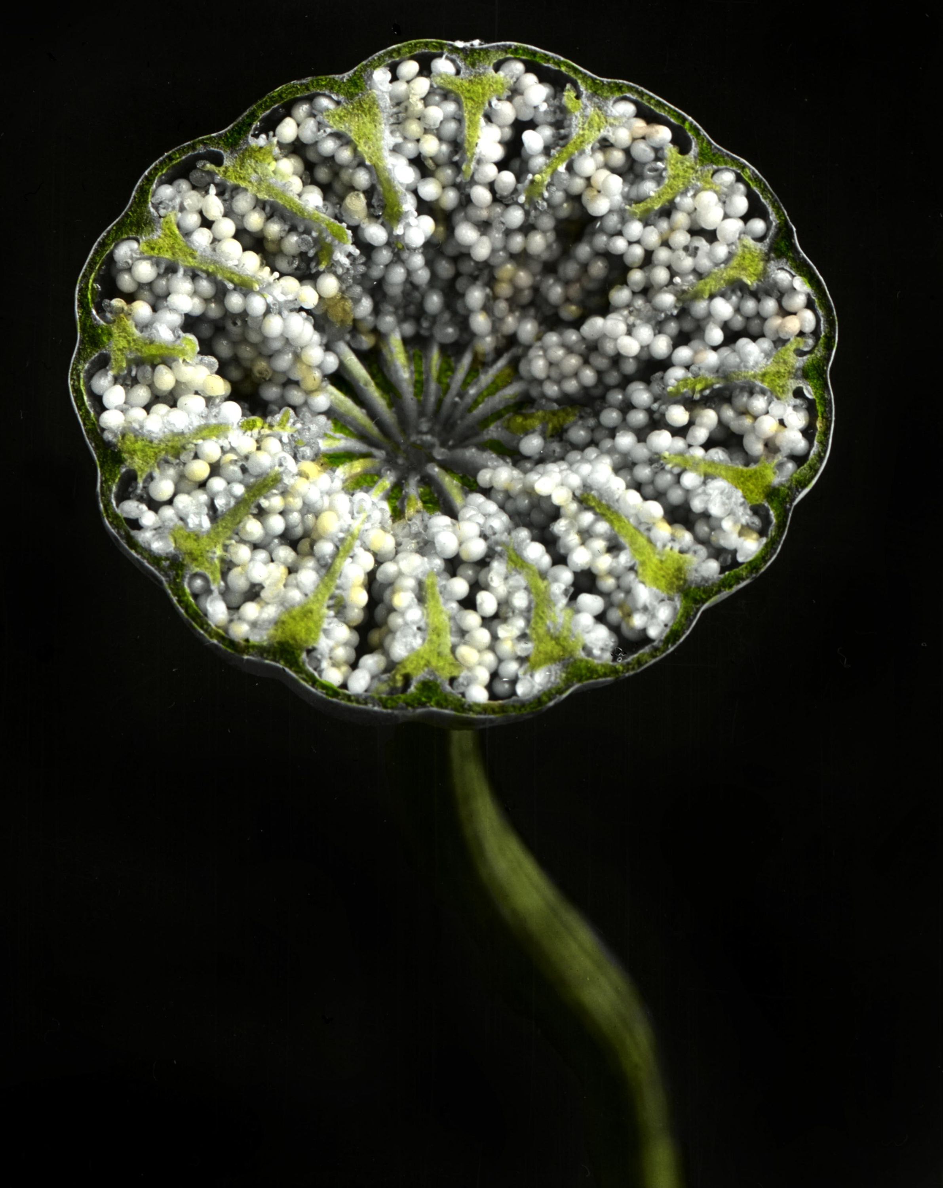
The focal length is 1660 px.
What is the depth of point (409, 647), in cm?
5.4
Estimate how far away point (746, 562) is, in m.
0.055
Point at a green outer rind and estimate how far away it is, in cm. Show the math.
Position in the image: (431, 693)
Edges: (81, 414), (829, 396)
Apparent size = √((829 - 81)² + (414 - 396)²) = 748 px
Real size ≈ 2.5 cm
Depth = focal length · real size / apparent size = 1660 · 2.5 / 748 = 5.5 cm
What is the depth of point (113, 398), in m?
0.054
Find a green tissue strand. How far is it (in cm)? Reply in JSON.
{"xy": [763, 377], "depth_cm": 5.5}
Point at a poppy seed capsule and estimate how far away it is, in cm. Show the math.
Position in the image: (454, 380)
Edges: (80, 398), (828, 362)
Apparent size = √((828 - 80)² + (398 - 362)²) = 749 px
Real size ≈ 2.5 cm
Depth = focal length · real size / apparent size = 1660 · 2.5 / 749 = 5.5 cm
